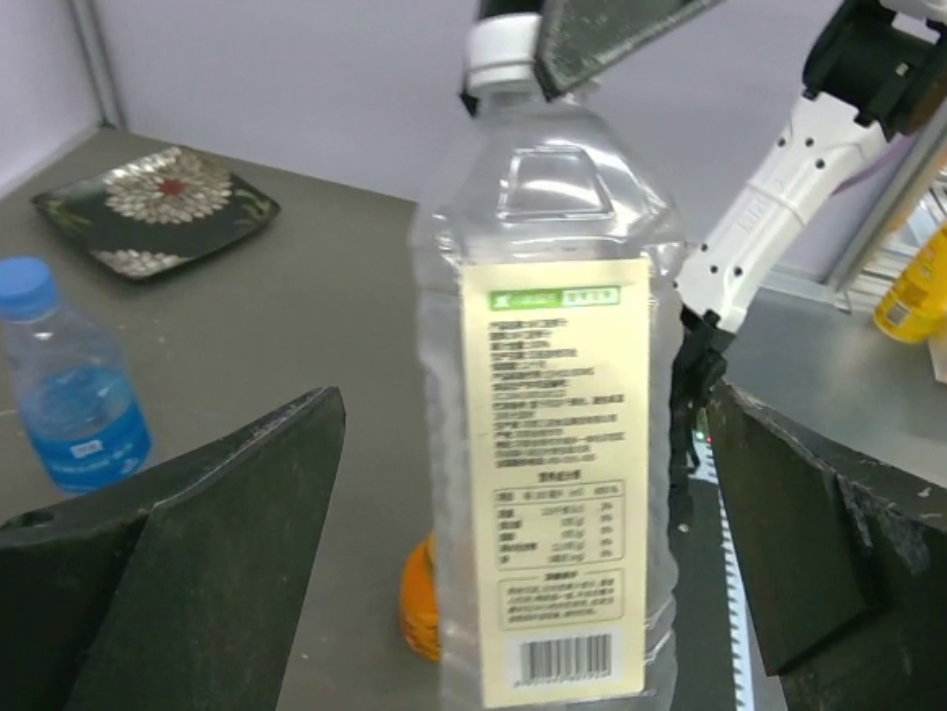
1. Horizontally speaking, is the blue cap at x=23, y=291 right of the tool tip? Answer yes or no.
No
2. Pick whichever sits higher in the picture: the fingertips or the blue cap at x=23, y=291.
The blue cap at x=23, y=291
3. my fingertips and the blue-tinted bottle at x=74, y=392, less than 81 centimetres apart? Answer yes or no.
Yes
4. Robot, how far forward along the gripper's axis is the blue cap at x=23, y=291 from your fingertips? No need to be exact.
15 centimetres
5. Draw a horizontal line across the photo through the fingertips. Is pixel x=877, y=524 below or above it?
Below
